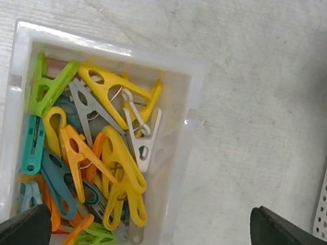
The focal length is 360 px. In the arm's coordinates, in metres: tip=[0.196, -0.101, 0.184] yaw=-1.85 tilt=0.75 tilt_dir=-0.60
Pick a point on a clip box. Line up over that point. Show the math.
Clip box: pixel (185, 131)
Where the gripper would land: (109, 163)
Gap right in the image ≈ 0.045 m
Gap up in the image ≈ 0.027 m
Image right, in the arm's axes = (cos(yaw), sin(yaw)) = (cos(-1.85), sin(-1.85)) = (-0.276, -0.961)
Image up, in the arm's axes = (-sin(yaw), cos(yaw)) = (0.961, -0.276)
Move = gap right · image right + gap up · image up = 0.045 · (-0.276, -0.961) + 0.027 · (0.961, -0.276) = (0.014, -0.051) m
Goal = tip + move = (0.196, -0.101) + (0.014, -0.051) = (0.210, -0.152) m
Distance to move = √(0.014² + (-0.051)²) = 0.053 m
Lined up before the move (within 0.02 m)? 0.053 ≥ 0.02, so no
